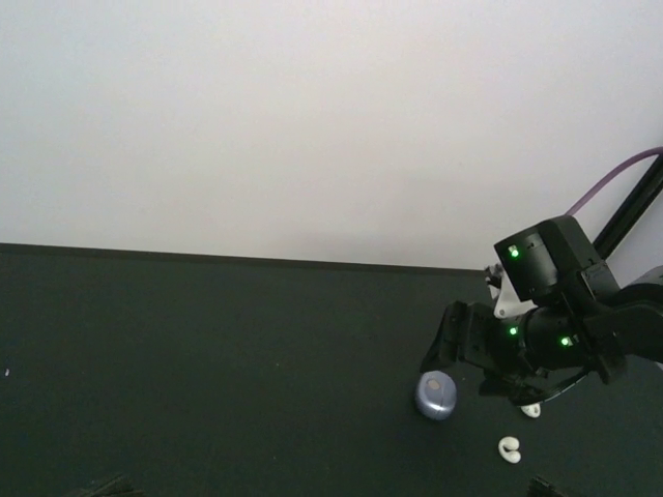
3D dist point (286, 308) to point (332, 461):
21.4 cm
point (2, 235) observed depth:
57.2 cm
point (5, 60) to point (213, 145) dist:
22.6 cm
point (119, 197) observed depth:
58.1 cm
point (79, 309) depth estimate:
51.2 cm
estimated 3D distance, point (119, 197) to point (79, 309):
15.3 cm
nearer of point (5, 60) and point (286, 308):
point (5, 60)
